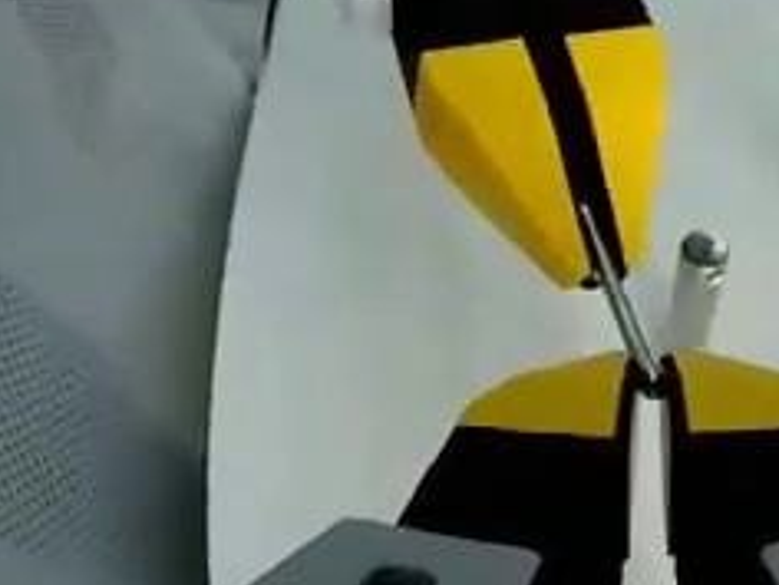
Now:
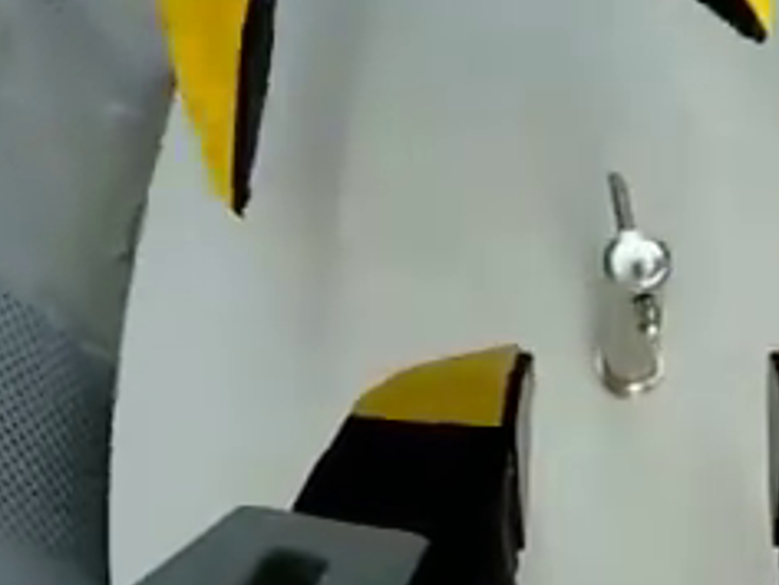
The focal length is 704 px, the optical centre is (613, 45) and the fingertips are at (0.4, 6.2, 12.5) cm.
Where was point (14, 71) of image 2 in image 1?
[91, 139]
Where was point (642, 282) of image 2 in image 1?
[714, 276]
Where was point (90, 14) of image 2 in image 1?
[160, 93]
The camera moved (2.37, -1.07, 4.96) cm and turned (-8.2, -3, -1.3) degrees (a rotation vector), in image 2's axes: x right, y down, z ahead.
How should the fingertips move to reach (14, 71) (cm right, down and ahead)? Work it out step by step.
Match in image 1: (91, 139)
Lens distortion: too large to triangulate
Depth ≈ 18.9 cm
Right of the camera ≈ -22.2 cm
Down from the camera ≈ 1.0 cm
Offset = (right, down, depth) - fingertips = (-22.2, 1.0, 18.9) - (0.4, 6.2, 12.5) = (-22.6, -5.2, 6.4) cm
Between the fingers? no
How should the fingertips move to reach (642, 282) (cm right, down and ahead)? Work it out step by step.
Match in image 1: (714, 276)
Lens distortion: small
Without the rotation = (714, 276) rotated by (8.2, 3, 1.3) degrees = (744, 173)
Parallax in y = 173 - 282 = -109 px
Pixels from centre = 173 - 45 = 128 px
Depth = (focal length × move down - pixels from centre × move ahead) / parallax = (704 × (-1.07) - 128 × 4.96) / (-109) = (-753.28 - 634.88) / (-109) = -1388.16 / (-109) = 12.7 cm
Right of the camera ≈ 0.5 cm
Down from the camera ≈ 4.5 cm
Offset = (right, down, depth) - fingertips = (0.5, 4.5, 12.7) - (0.4, 6.2, 12.5) = (0.1, -1.7, 0.2) cm
Between the fingers? maybe
